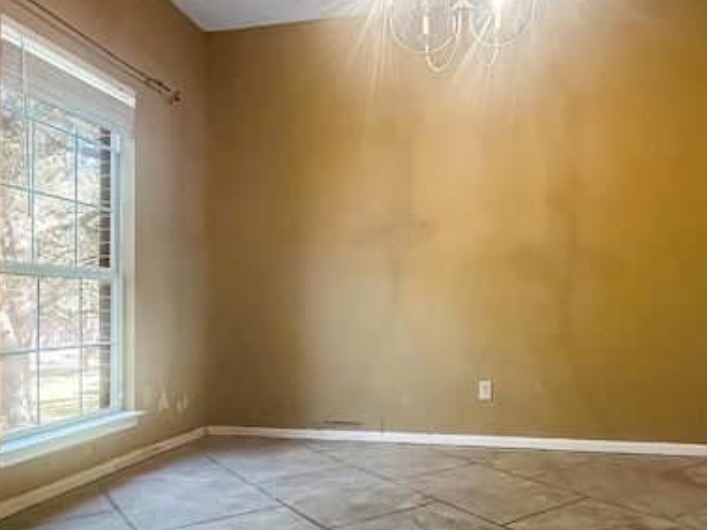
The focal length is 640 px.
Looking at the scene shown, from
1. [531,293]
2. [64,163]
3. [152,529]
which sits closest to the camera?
[152,529]

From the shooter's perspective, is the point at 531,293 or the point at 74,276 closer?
the point at 74,276

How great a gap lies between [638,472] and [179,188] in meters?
3.29

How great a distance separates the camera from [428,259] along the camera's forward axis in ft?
13.8

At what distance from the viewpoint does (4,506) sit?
283 cm

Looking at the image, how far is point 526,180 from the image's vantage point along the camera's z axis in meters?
4.05

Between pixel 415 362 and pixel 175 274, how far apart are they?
5.53 feet

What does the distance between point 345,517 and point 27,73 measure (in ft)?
8.03

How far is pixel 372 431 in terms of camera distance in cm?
430

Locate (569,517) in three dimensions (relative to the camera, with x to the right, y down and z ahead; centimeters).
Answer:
(93, 109, 274)

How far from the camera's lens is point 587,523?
2.67 meters

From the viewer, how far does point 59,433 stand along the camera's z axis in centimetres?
317

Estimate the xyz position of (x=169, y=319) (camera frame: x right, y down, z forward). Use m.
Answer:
(-1.17, 0.34, 4.16)

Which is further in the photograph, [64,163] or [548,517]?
[64,163]

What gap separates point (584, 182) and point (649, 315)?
91cm

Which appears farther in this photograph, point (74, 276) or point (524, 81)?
point (524, 81)

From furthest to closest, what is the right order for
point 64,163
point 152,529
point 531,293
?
point 531,293 → point 64,163 → point 152,529

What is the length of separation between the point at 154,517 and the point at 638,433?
111 inches

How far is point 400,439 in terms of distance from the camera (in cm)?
424

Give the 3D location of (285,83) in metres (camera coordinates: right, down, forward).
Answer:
(-0.47, -1.29, 4.51)

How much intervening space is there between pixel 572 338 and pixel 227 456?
7.37ft

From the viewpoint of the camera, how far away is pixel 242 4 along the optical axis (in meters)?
4.22

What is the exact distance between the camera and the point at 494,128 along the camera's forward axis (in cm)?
410
